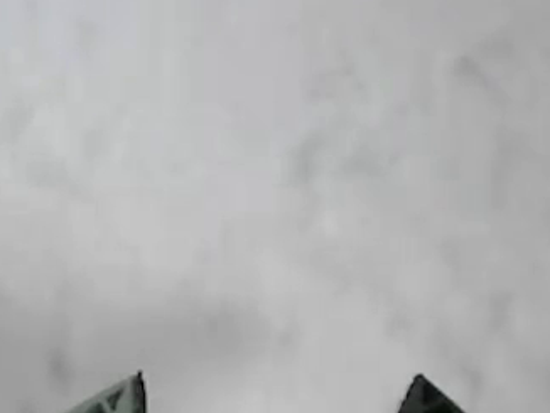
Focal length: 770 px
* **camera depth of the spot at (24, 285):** 6.0 inches.
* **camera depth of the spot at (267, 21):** 6.6 inches.
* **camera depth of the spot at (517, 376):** 6.4 inches.
